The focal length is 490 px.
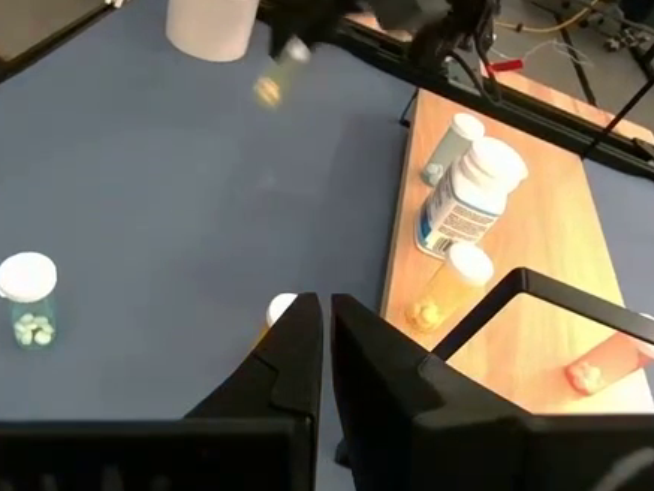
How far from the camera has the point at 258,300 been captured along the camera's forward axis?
34.3cm

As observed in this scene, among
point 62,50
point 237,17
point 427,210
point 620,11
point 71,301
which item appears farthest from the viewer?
point 620,11

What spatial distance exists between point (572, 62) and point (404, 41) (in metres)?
3.404

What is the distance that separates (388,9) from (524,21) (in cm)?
393.4

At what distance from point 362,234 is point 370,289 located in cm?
5.8

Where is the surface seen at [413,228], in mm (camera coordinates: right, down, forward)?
(65, -13, 378)

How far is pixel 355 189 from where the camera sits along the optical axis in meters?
0.461

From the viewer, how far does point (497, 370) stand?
31.8 cm

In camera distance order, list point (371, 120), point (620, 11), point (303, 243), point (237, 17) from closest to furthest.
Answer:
point (303, 243) → point (237, 17) → point (371, 120) → point (620, 11)

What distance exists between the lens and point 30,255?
0.775 ft

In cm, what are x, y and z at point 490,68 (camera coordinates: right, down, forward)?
(21.7, -23.8, 66.8)

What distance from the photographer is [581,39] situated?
3.839 metres

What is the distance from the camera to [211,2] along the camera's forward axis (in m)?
0.475

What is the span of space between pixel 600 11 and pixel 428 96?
3.996m

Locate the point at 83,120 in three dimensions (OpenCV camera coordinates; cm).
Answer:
(-20.7, -10.6, 39.7)

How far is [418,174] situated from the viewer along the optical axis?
16.97 inches

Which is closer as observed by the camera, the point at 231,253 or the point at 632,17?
the point at 231,253

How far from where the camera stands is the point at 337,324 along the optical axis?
93 mm

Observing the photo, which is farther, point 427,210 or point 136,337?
point 427,210

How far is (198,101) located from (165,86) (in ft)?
0.116

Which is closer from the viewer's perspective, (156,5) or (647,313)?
(647,313)

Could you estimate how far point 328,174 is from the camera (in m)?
0.463

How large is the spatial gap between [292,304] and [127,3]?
57.7 cm
